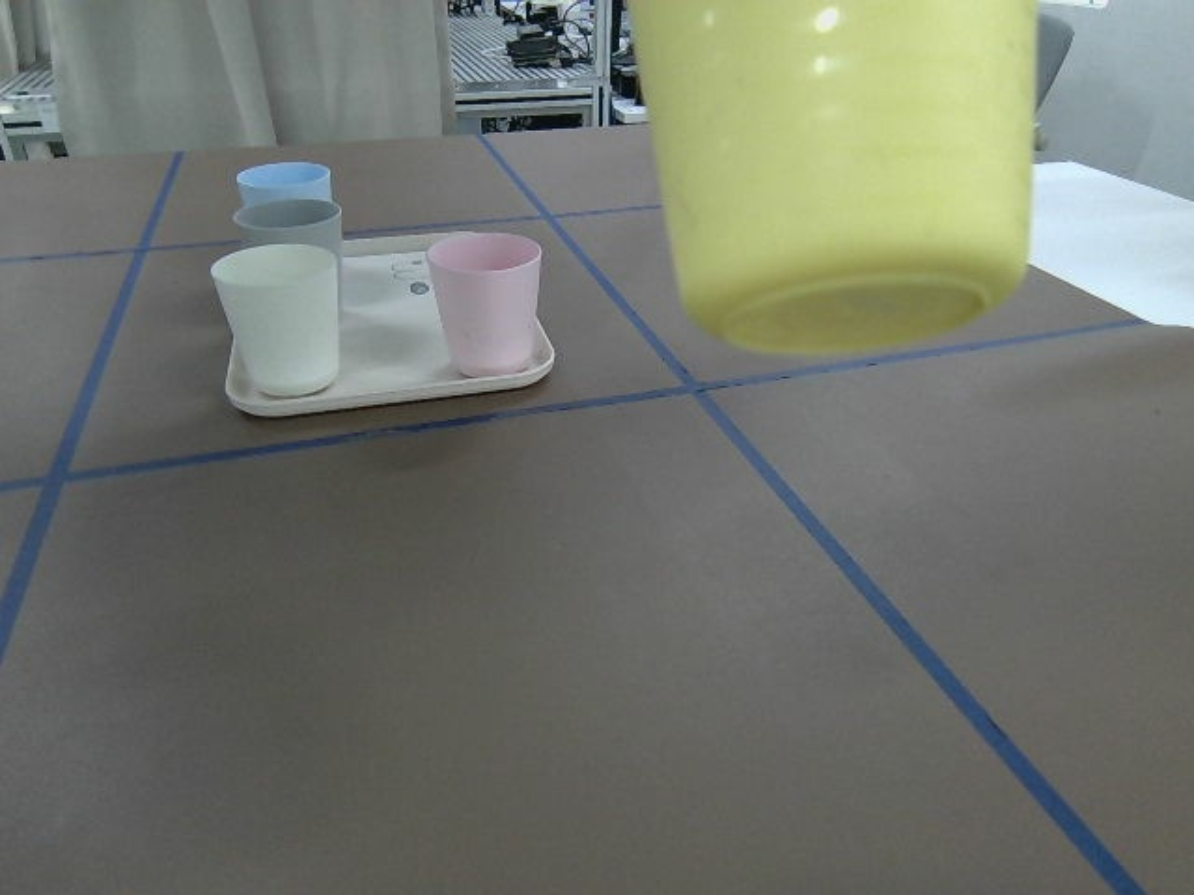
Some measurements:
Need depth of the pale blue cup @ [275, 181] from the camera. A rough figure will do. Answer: 0.74 meters.
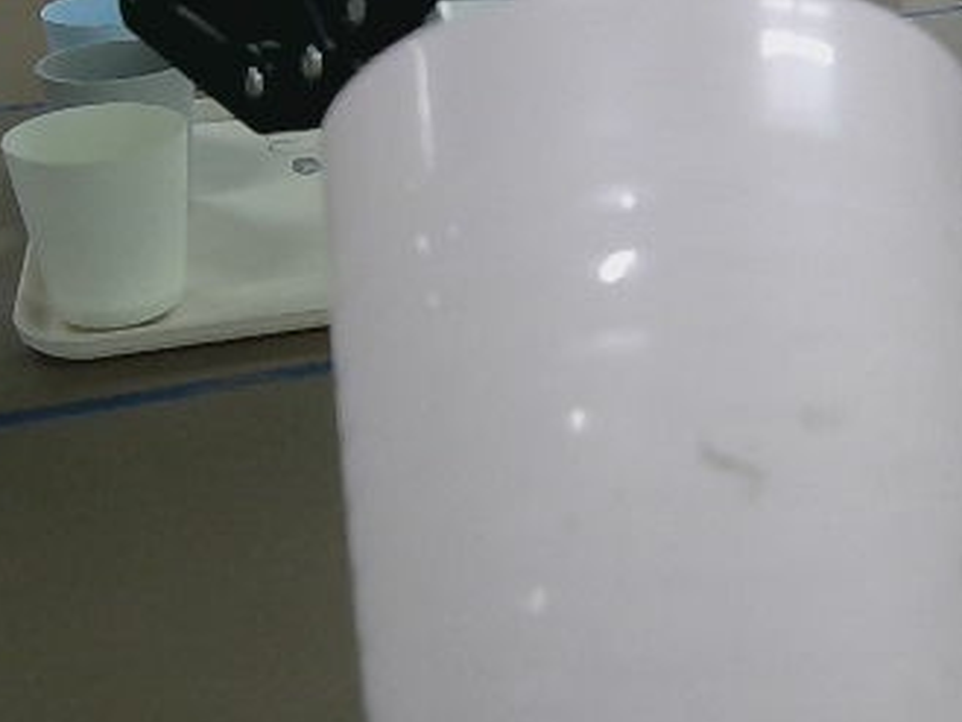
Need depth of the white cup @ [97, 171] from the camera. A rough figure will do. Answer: 0.55 meters.
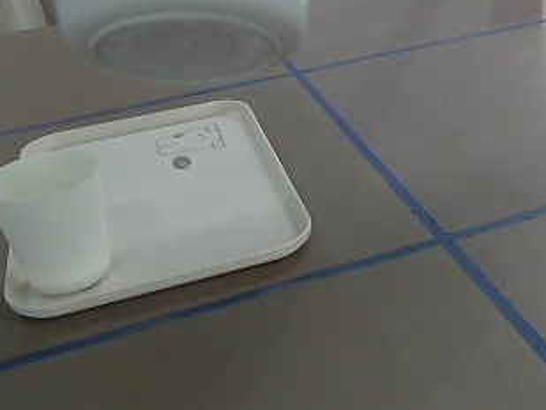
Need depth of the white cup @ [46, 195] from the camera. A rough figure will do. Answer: 0.58 meters.
